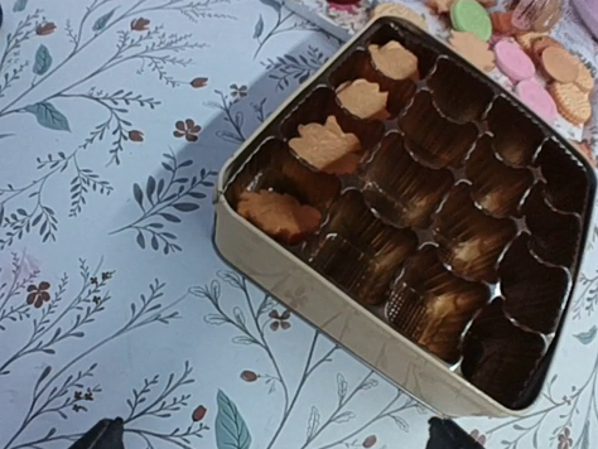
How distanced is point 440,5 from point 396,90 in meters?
0.164

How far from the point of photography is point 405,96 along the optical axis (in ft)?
0.775

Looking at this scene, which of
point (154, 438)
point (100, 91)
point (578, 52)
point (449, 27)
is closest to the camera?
point (154, 438)

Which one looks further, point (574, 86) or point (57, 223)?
point (574, 86)

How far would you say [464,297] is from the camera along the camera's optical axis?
19.7 cm

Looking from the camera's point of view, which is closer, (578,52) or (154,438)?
(154,438)

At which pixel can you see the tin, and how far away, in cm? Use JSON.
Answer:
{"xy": [316, 297], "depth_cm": 18.5}

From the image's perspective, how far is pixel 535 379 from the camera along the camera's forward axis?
0.177 metres

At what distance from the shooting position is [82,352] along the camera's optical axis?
0.188 m

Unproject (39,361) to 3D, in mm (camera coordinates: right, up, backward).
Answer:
(-129, -69, -181)

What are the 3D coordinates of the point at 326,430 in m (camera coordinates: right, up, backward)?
(0.015, -0.103, -0.199)

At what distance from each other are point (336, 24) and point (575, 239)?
0.225 meters

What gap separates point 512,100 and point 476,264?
110 mm

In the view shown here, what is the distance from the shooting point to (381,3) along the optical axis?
1.094ft

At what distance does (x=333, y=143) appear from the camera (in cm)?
21.7

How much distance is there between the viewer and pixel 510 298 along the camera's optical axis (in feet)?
0.727

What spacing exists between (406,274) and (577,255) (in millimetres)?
104

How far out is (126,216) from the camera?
0.221 metres
